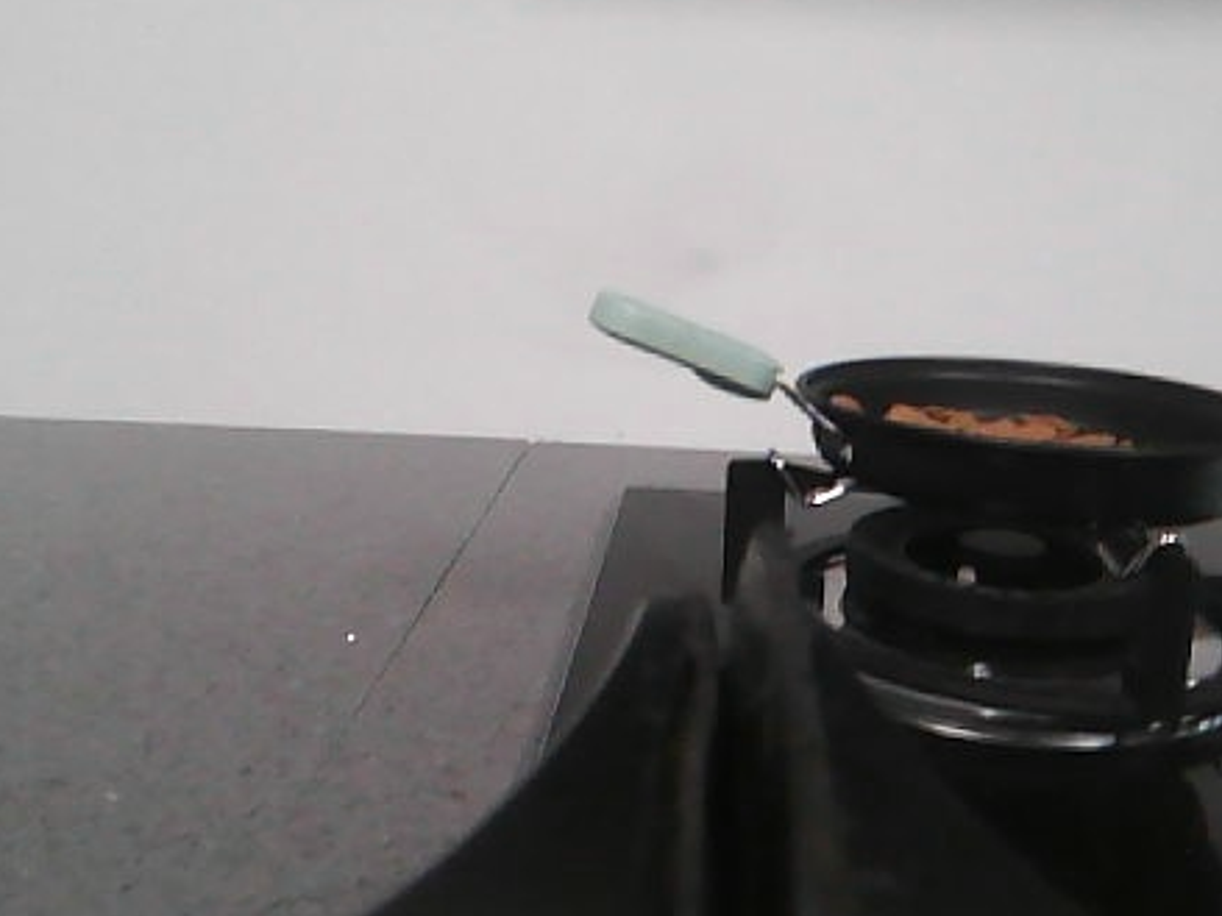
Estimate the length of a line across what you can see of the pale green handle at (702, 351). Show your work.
True size ~ 6.6 cm
Opposite edges: (594, 300), (780, 389)
Size in pixels = sqrt((780 - 594)**2 + (389 - 300)**2) = 206 px
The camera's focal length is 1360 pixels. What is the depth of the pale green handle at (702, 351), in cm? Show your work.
Distance from the camera = focal length * true size / size in pixels = 1360 * 6.6 / 206 = 43.6 cm
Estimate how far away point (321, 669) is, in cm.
45.1
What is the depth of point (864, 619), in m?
0.46
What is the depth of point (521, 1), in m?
0.71
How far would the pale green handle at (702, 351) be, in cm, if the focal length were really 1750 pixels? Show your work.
Distance from the camera = focal length * true size / size in pixels = 1750 * 6.6 / 206 = 56.1 cm
